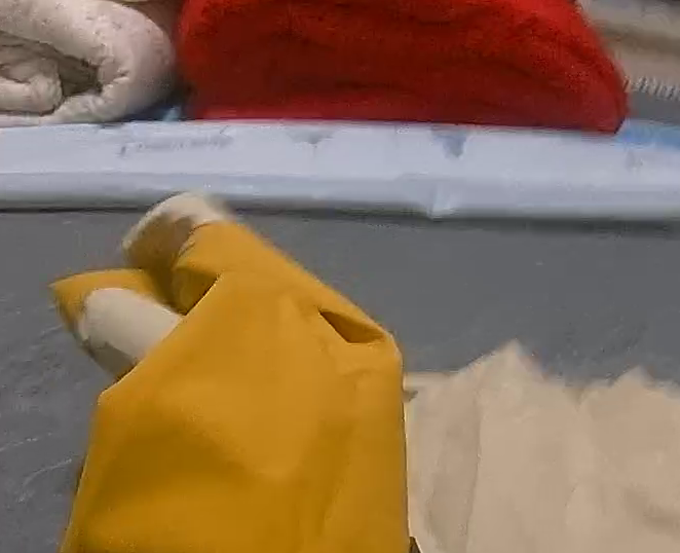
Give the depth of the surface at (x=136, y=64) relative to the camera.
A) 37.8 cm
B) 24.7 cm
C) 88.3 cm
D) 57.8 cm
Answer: C) 88.3 cm
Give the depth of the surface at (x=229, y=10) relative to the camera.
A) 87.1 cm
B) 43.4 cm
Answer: A) 87.1 cm
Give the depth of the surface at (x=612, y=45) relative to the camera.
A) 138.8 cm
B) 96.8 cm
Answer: A) 138.8 cm
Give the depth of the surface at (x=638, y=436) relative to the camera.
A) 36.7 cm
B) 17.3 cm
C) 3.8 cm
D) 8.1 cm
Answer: A) 36.7 cm
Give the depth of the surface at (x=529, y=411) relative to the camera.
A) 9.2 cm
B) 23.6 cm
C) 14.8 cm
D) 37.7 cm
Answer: D) 37.7 cm
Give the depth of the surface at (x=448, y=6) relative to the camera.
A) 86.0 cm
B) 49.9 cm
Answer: A) 86.0 cm
